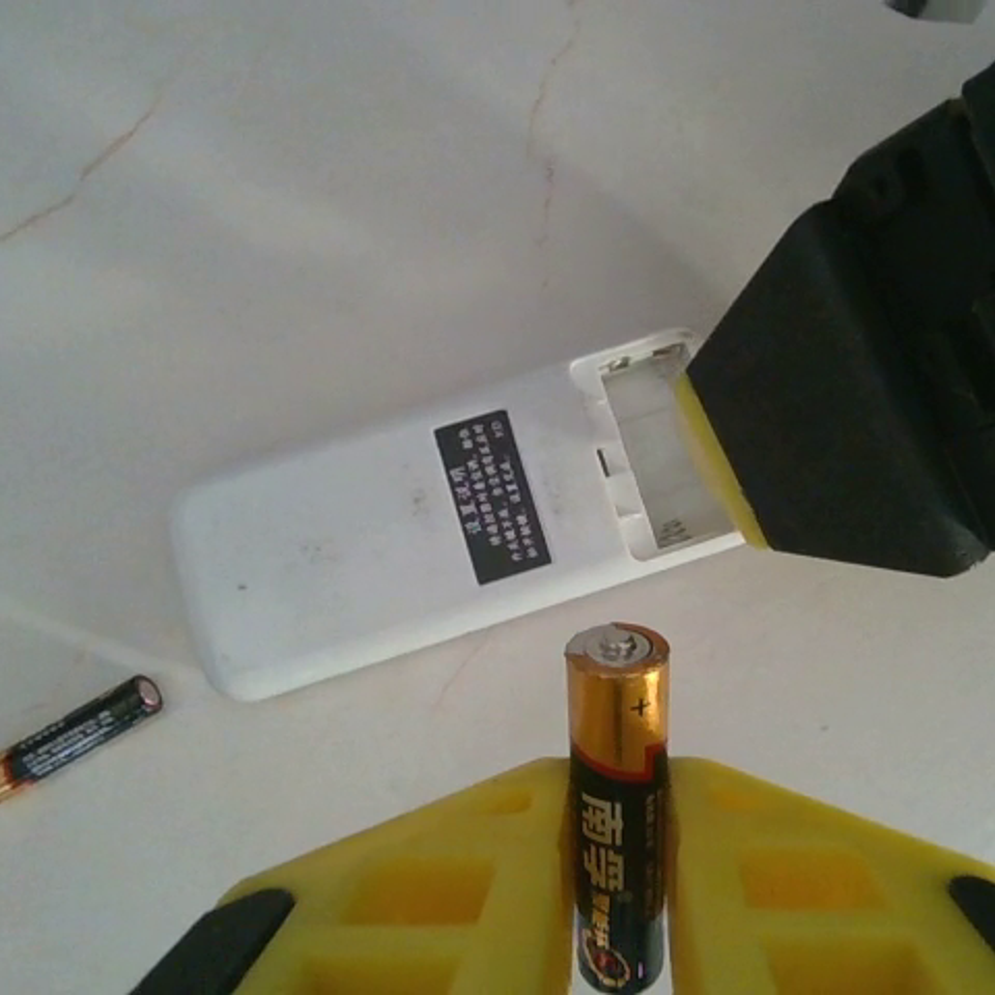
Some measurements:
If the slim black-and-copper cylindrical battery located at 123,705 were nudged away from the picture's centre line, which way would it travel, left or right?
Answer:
Left
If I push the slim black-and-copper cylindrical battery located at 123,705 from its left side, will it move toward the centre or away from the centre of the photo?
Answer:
Toward the centre
